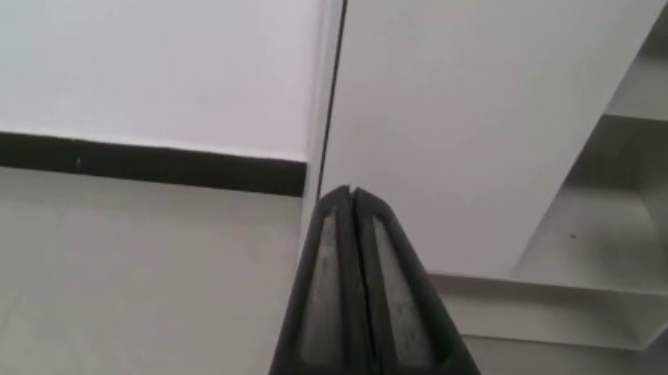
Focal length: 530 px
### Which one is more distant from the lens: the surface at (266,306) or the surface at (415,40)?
the surface at (266,306)

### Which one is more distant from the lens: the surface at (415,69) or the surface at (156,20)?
the surface at (156,20)

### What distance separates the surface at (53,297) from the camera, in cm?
71.7 cm

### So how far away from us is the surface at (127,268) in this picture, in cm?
77.5 cm

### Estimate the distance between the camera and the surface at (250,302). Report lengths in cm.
76.7 cm

